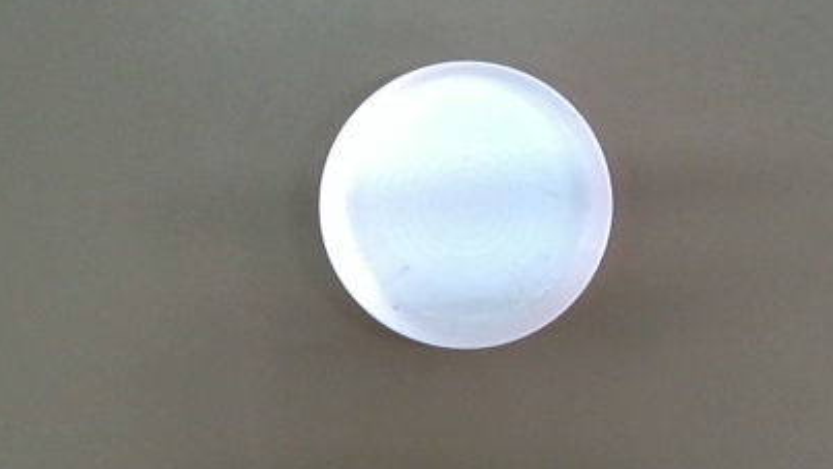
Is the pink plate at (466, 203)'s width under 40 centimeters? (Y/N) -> Y
